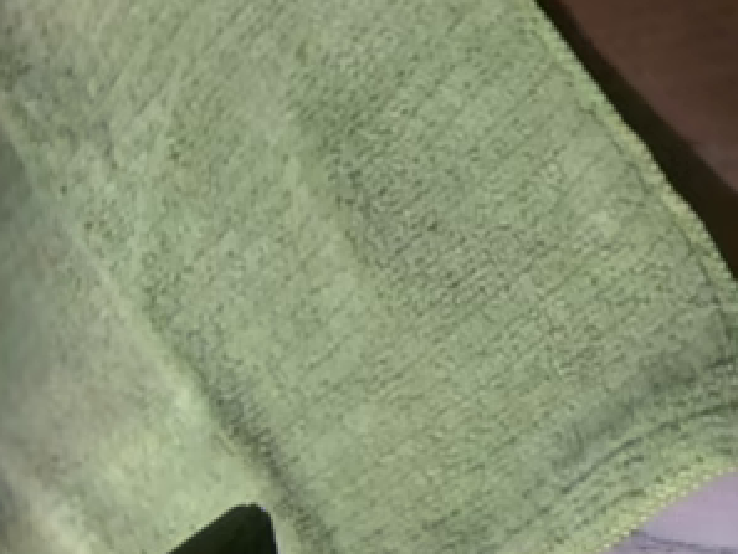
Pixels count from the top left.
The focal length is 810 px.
Say the depth of the spot at pixel (x=423, y=542). A rough figure will do.

About 8 in.

What is the Euclidean distance between the spot at pixel (x=180, y=115) and the spot at pixel (x=677, y=550)? A rough figure will do.

About 7 in.

For my depth test, please say which of the spot at pixel (x=31, y=219) and the spot at pixel (x=180, y=115) is the farther object.

The spot at pixel (x=31, y=219).

By how much does the camera's distance to the spot at pixel (x=43, y=170) exceed its distance to the spot at pixel (x=667, y=545)? A rough figure will do.

About 4 in.

What distance is there between the spot at pixel (x=667, y=545) and the spot at pixel (x=587, y=237)? A rough figure will do.

About 3 in.

The spot at pixel (x=677, y=550) — depth? A rough figure will do.

About 7 in.

Determine the distance from the spot at pixel (x=43, y=170) to the spot at pixel (x=423, y=542). A rough figure will do.

About 6 in.

